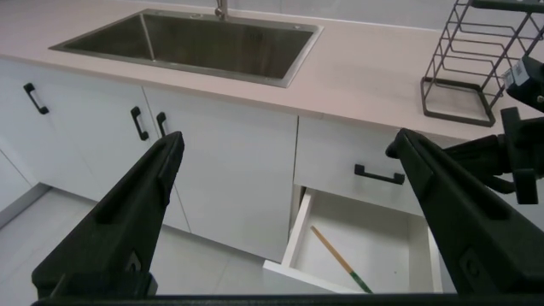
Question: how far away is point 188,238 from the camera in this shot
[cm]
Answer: 112.8 cm

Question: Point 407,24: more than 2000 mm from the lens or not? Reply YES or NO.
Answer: NO

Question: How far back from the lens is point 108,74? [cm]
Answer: 65.0 cm

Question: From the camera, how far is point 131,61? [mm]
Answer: 700 mm

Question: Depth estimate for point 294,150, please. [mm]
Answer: 631 mm

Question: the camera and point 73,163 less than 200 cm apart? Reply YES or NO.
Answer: YES

